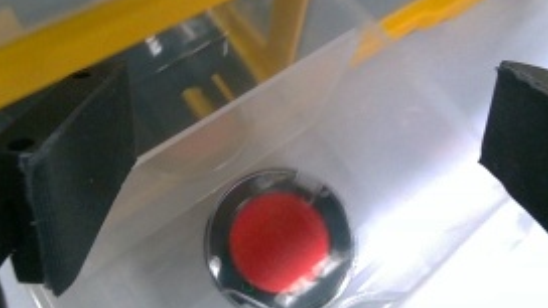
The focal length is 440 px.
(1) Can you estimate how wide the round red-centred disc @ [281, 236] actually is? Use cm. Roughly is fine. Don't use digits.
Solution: Four centimetres
